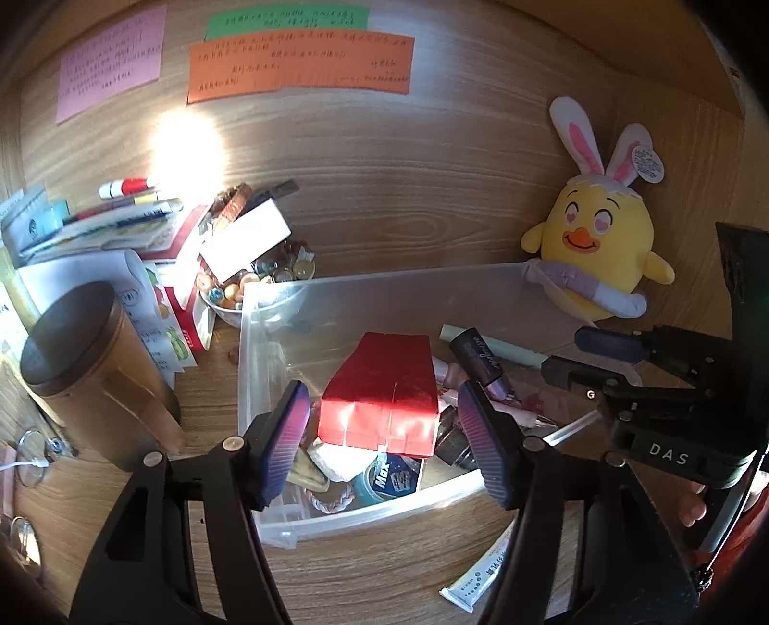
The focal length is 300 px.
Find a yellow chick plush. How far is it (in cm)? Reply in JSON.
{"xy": [596, 235], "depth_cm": 25.2}
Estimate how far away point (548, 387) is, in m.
0.23
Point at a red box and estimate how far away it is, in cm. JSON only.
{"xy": [380, 400], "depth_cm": 13.1}
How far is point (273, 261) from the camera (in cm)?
24.6
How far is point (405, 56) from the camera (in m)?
0.20
